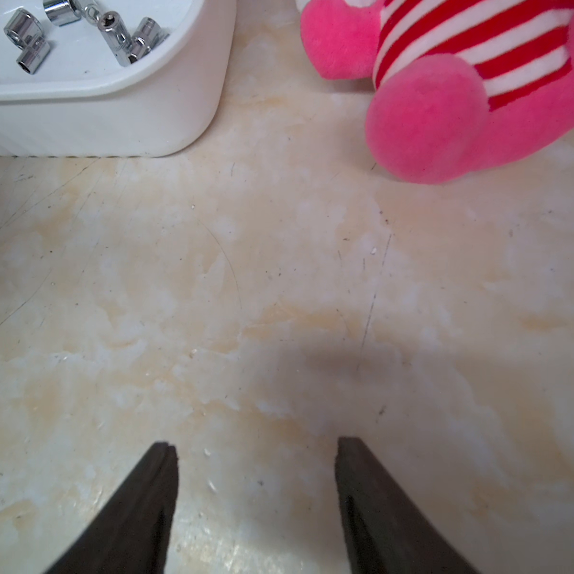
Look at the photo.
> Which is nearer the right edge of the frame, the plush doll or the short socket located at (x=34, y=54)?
the plush doll
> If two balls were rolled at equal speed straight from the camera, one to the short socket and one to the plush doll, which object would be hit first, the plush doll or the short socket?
the plush doll
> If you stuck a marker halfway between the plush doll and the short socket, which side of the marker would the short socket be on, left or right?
left
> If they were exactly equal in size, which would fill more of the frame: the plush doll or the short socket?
the plush doll
